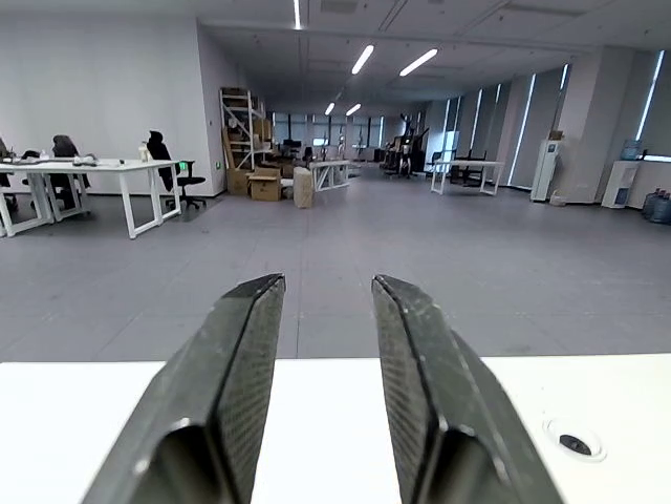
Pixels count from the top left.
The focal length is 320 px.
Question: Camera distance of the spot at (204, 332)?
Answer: around 67 millimeters

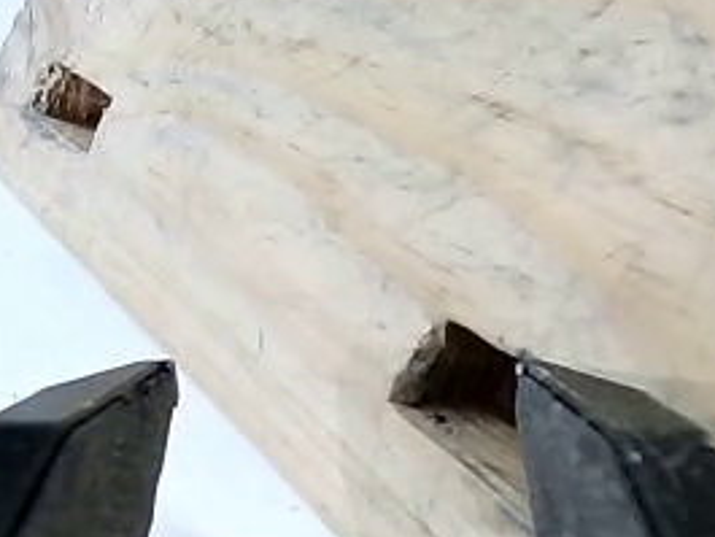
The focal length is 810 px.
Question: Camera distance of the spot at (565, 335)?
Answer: around 100 millimeters

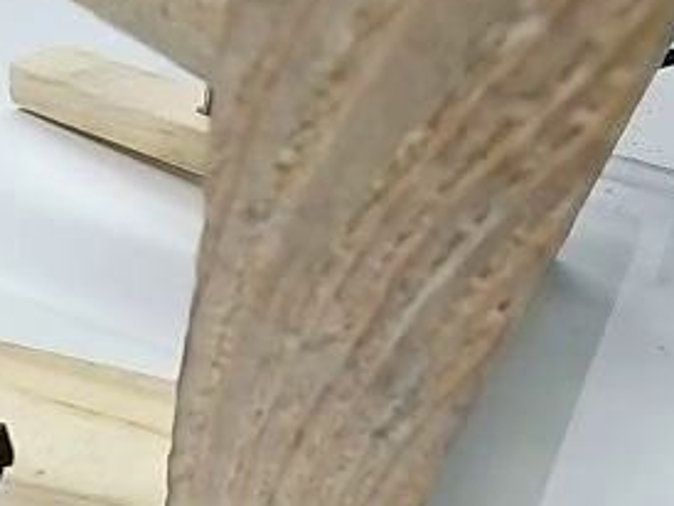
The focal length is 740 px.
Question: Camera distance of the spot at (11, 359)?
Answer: around 177 millimeters

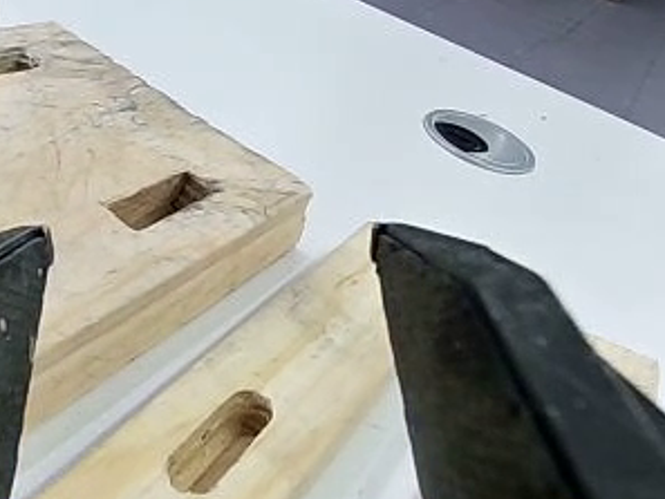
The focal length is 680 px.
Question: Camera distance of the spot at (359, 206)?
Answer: around 279 millimeters

